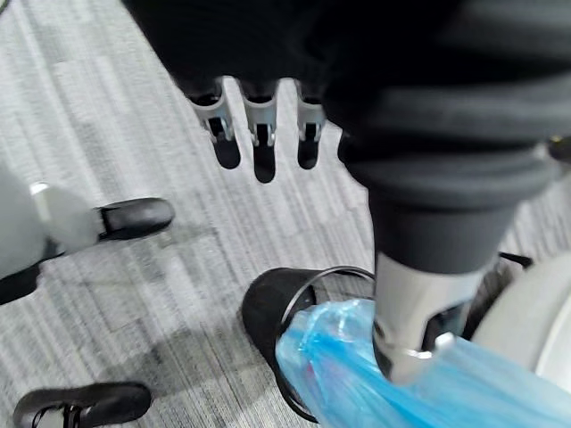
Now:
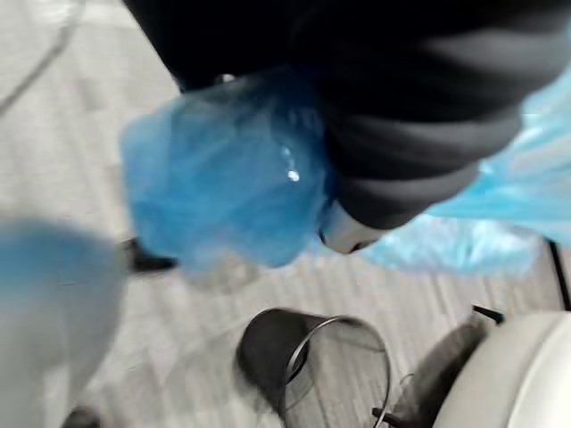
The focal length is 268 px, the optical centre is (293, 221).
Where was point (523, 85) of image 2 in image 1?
on the gripper
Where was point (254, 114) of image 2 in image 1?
moved
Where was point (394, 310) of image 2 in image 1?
hidden
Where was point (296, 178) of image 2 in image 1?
moved
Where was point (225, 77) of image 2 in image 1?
moved
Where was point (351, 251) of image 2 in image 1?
on the gripper
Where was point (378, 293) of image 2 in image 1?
hidden
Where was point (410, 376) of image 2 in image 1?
hidden
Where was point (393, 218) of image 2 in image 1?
on the gripper
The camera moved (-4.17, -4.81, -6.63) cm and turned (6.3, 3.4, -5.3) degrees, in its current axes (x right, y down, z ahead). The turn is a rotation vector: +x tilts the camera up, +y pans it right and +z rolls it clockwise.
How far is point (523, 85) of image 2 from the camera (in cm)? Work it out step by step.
Same point in image 1: it moves with the camera, so can't triangulate
Depth by eye ≈ 4.4 cm
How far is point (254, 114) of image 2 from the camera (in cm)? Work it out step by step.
Same point in image 1: it moved, so can't triangulate
Depth by eye ≈ 8.6 cm
